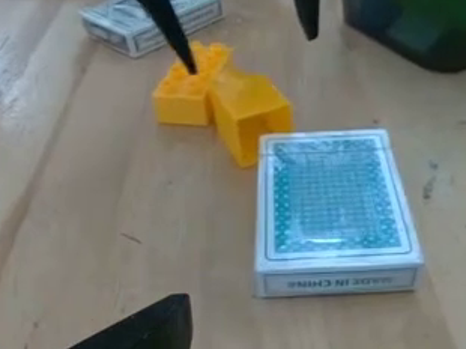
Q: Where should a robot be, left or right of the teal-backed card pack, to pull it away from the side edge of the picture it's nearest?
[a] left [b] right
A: [a] left
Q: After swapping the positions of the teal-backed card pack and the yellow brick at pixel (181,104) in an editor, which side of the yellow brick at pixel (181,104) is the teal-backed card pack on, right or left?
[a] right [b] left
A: [b] left
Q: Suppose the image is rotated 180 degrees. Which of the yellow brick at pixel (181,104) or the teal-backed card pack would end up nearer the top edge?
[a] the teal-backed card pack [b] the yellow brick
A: [a] the teal-backed card pack
